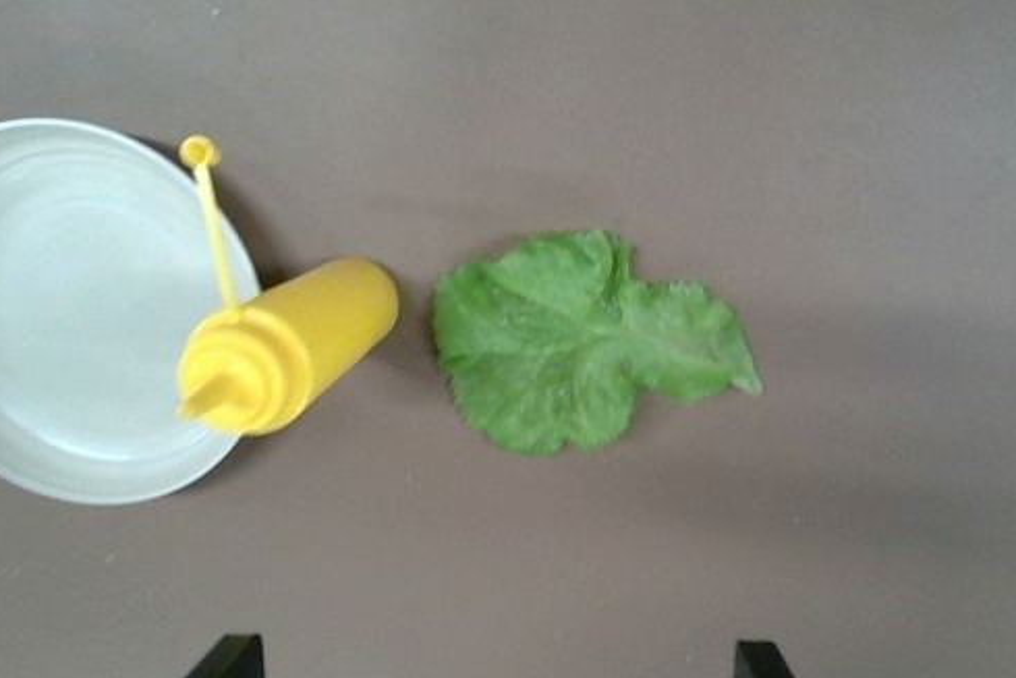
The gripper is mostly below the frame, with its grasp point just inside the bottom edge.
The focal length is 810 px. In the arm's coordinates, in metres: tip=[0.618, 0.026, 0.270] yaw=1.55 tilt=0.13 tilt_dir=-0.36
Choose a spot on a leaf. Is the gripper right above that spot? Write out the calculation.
Leaf: at (550, 341)
Going straight down, the gripper lands at: (553, 365)
Gap right in the picture: about -0.001 m
Gap up in the picture: about 0.013 m
Picture right, in the arm's axes = (cos(yaw), sin(yaw)) = (cos(1.55), sin(1.55)) = (0.021, 1.000)
Picture up, in the arm's axes = (-sin(yaw), cos(yaw)) = (-1.000, 0.021)
Move = gap right * picture right + gap up * picture up = -0.001 * (0.021, 1.000) + 0.013 * (-1.000, 0.021) = (-0.013, -0.001) m
New position = tip + move = (0.618, 0.026) + (-0.013, -0.001) = (0.605, 0.025) m
Distance to move = sqrt((-0.013)^2 + (-0.001)^2) = 0.013 m
Lined up (within 0.02 m)? 0.013 < 0.02, so yes
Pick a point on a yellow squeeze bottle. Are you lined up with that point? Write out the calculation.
Yellow squeeze bottle: at (260, 357)
Going straight down, the gripper lands at: (553, 365)
Gap right in the picture: about -0.095 m
Gap up in the picture: about 0.036 m
Picture right, in the arm's axes = (cos(yaw), sin(yaw)) = (cos(1.55), sin(1.55)) = (0.021, 1.000)
Picture up, in the arm's axes = (-sin(yaw), cos(yaw)) = (-1.000, 0.021)
Move = gap right * picture right + gap up * picture up = -0.095 * (0.021, 1.000) + 0.036 * (-1.000, 0.021) = (-0.038, -0.094) m
New position = tip + move = (0.618, 0.026) + (-0.038, -0.094) = (0.580, -0.068) m
Distance to move = sqrt((-0.038)^2 + (-0.094)^2) = 0.101 m
Lined up (within 0.02 m)? 0.101 >= 0.02, so no
